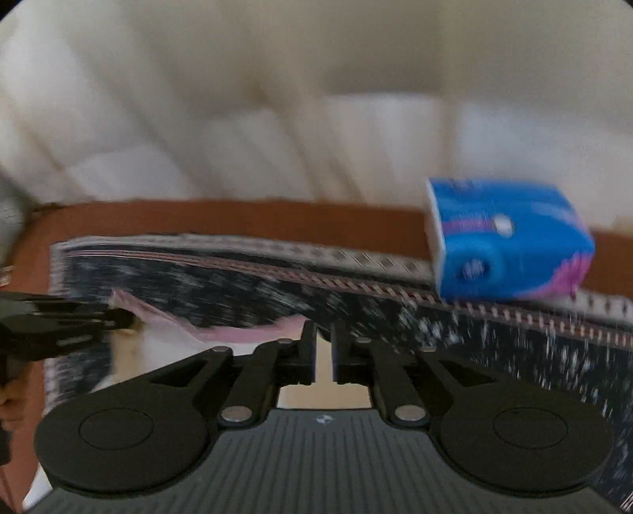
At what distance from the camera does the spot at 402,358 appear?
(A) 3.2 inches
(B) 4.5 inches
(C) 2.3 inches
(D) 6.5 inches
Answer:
A
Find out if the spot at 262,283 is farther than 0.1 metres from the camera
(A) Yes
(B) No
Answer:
A
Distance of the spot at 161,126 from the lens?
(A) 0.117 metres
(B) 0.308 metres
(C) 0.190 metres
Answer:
B
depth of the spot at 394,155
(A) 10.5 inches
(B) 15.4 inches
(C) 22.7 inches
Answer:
A
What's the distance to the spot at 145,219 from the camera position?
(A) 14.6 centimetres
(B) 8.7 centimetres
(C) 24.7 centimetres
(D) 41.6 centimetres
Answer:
D
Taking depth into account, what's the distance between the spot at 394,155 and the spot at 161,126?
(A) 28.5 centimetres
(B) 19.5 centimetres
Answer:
A
